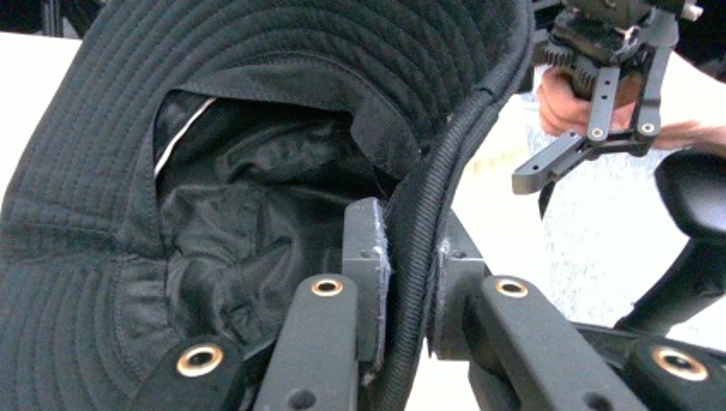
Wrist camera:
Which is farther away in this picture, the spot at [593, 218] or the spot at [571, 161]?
spot at [593, 218]

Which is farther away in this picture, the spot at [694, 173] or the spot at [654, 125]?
spot at [694, 173]

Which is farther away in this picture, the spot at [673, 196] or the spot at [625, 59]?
spot at [673, 196]

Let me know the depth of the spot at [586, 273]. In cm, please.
103.8

